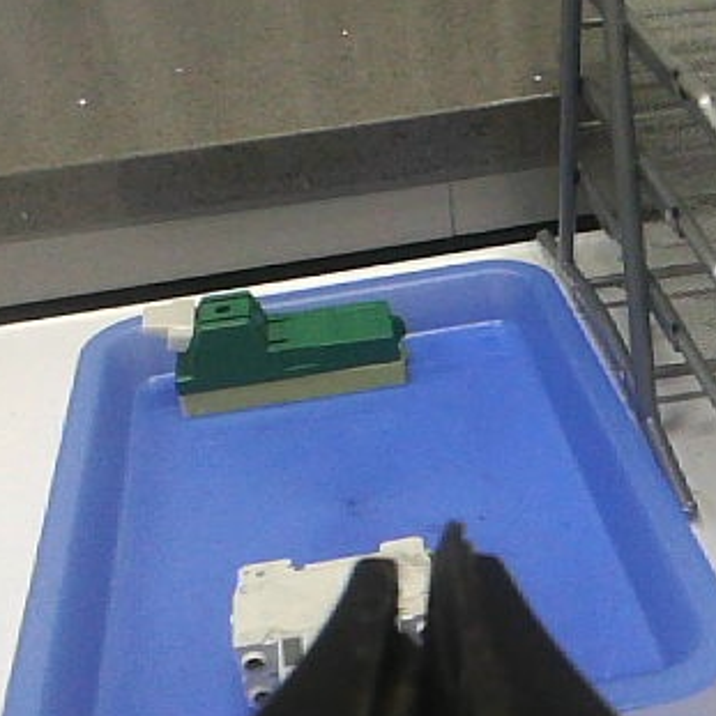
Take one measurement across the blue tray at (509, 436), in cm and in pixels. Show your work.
Real size ≈ 25.7 cm
Edge pixels: (33, 583), (652, 460)
Apparent size = √((652 - 33)² + (583 - 460)²) = 631 px
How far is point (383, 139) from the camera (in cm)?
67.8
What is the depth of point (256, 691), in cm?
41.1
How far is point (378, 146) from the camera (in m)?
0.679
